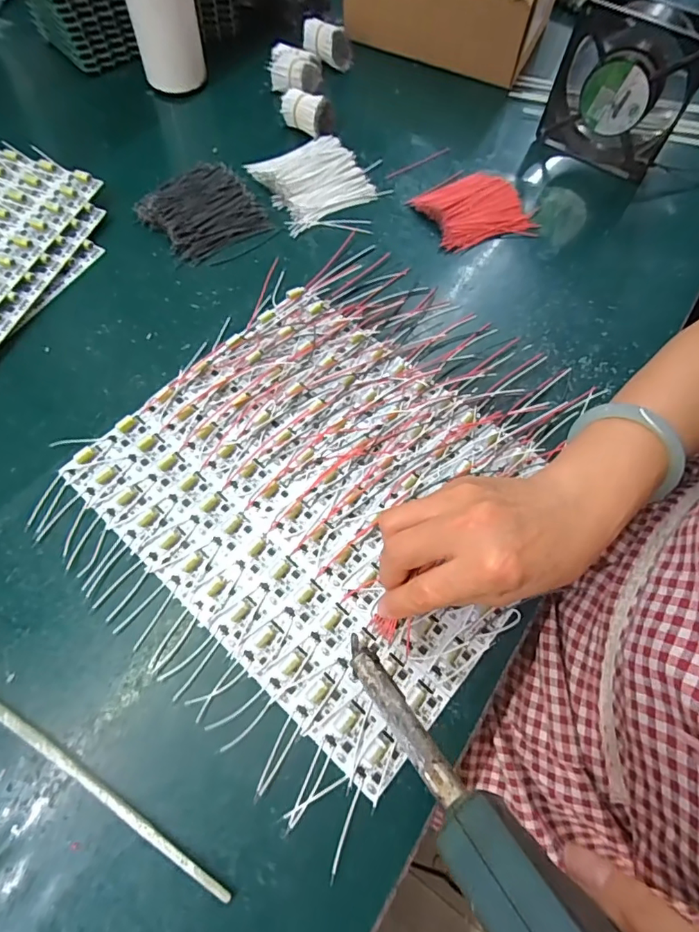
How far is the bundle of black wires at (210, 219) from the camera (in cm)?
44.1
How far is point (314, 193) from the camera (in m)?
0.458
